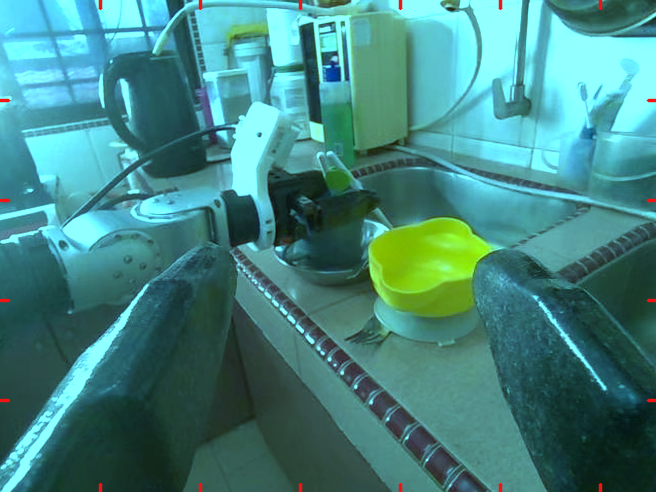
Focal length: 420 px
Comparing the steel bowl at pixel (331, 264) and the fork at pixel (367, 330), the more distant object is the steel bowl.
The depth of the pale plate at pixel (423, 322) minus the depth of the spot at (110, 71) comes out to -0.465 metres.
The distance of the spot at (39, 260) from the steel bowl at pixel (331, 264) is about 0.258 metres.
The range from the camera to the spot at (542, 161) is 0.740 metres.
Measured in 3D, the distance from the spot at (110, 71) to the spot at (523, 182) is 0.808 metres.
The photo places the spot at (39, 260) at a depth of 0.251 metres.
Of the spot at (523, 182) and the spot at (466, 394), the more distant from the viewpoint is the spot at (523, 182).
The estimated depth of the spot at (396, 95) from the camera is 0.930 metres.
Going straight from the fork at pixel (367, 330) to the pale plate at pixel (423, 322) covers 0.055 metres.
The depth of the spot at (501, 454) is 0.256 metres.
